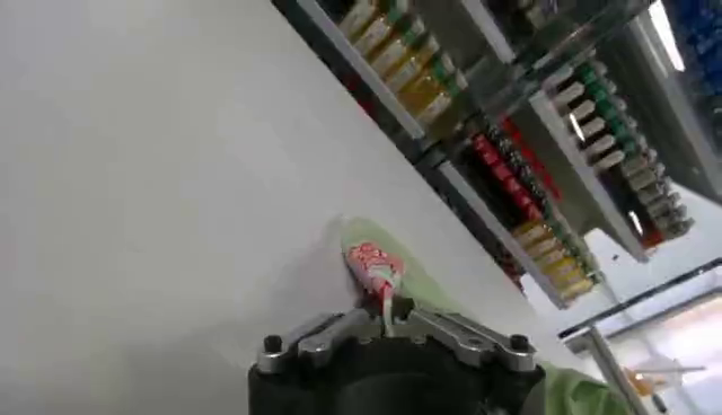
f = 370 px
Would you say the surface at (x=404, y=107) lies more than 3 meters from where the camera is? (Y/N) N.
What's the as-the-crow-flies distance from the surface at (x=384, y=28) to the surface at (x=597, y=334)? Approx. 1.30 meters.
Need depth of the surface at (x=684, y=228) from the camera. Approx. 1.39 meters.
